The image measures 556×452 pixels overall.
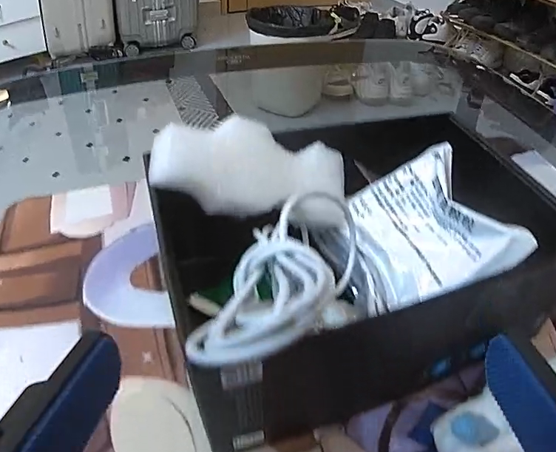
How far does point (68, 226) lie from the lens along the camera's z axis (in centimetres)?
27.6

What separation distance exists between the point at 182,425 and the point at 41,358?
82 mm

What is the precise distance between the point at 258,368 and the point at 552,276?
13.3cm

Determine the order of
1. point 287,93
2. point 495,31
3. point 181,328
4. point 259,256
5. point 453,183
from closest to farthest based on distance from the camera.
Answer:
1. point 181,328
2. point 259,256
3. point 453,183
4. point 287,93
5. point 495,31

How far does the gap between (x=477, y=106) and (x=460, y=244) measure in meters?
0.354

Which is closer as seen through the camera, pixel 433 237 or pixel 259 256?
pixel 259 256

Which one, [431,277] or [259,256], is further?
[431,277]

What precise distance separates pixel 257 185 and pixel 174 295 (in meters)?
0.068

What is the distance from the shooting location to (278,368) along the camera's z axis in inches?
5.31

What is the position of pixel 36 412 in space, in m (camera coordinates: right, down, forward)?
(-0.049, 0.038, 0.076)

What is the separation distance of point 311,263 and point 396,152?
133 mm

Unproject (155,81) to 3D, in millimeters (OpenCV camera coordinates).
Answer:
(-137, -158, 473)

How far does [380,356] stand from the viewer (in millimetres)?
153

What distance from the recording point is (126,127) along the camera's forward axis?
1.265ft

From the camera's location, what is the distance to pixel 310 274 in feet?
0.436

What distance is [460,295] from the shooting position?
14.6cm

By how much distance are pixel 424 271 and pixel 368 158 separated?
8.2cm

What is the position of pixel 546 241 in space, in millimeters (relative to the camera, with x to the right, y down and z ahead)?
(129, 9, 192)

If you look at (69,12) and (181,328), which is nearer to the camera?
(181,328)

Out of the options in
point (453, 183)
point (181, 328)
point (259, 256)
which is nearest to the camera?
point (181, 328)

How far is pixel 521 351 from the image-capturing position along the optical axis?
9.5 cm

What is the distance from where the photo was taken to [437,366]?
181 millimetres

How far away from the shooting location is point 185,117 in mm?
408
